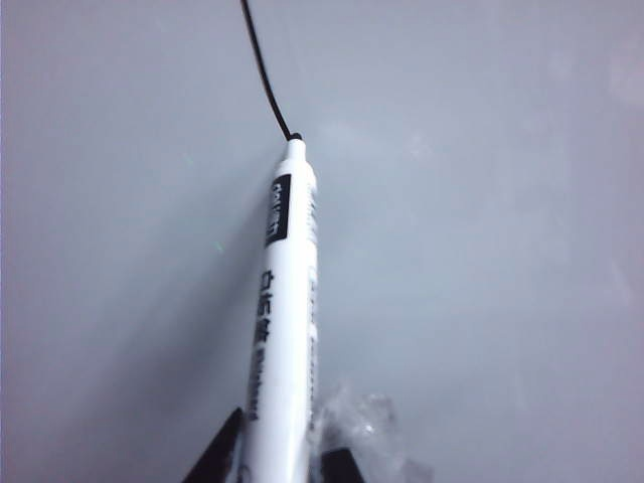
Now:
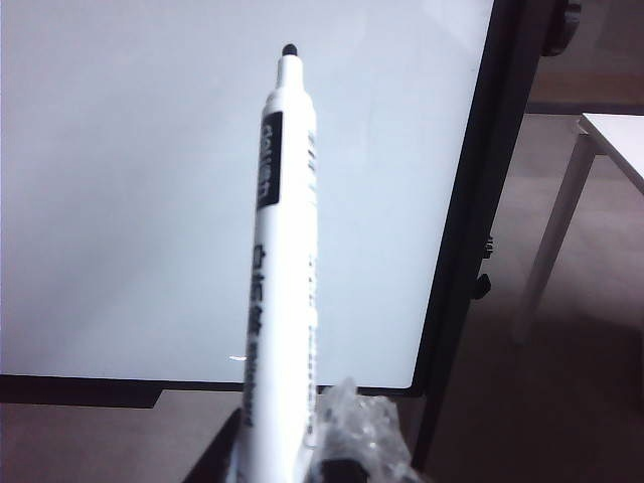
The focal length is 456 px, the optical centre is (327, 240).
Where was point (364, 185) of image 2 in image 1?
out of view
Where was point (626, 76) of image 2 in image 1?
out of view
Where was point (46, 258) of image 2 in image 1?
out of view
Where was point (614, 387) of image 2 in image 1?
out of view
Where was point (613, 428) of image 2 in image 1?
out of view
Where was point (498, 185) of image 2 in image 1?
out of view
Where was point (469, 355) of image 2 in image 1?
out of view
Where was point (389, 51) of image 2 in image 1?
out of view
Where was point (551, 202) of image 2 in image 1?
out of view
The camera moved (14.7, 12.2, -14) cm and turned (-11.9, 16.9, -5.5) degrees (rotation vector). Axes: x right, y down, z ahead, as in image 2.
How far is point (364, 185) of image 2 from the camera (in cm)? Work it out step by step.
In image 1: out of view, so can't triangulate
Depth by eye ≈ 40.1 cm
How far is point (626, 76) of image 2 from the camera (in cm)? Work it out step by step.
In image 1: out of view, so can't triangulate
Depth by eye ≈ 280.0 cm
